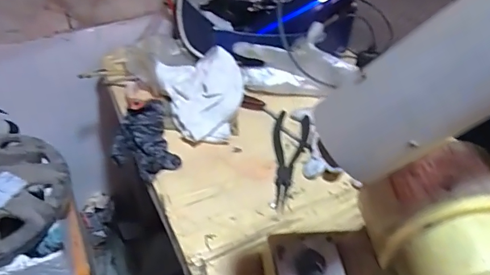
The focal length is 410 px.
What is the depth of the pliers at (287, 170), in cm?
62.4
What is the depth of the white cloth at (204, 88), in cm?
67.2
